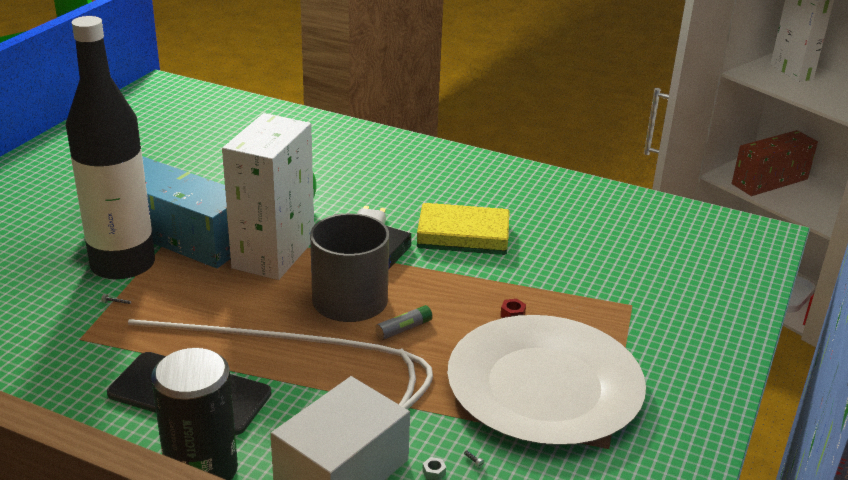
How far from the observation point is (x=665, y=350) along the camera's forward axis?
3.702ft

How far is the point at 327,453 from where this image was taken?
892mm

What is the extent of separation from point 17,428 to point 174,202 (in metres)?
0.719

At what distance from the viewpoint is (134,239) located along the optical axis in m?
1.188

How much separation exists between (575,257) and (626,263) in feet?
0.205

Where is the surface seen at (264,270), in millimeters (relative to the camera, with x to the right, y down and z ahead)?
(-188, 36, 1213)

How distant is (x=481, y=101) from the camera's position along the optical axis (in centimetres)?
309.0

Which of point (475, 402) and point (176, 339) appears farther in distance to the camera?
point (176, 339)

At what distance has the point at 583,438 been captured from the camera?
3.232ft

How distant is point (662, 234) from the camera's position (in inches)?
52.37

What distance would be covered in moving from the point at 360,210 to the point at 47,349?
0.417 meters

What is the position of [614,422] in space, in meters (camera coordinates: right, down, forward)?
(0.186, 0.178, 1.007)

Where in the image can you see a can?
(196, 411)

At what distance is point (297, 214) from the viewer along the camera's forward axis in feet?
4.010

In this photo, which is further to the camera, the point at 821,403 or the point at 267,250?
the point at 267,250

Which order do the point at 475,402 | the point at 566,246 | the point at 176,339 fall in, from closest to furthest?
the point at 475,402 → the point at 176,339 → the point at 566,246

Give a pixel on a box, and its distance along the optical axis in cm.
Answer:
(343,437), 90.9 cm

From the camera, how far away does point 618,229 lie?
1337 mm

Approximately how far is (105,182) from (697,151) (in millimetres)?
1366
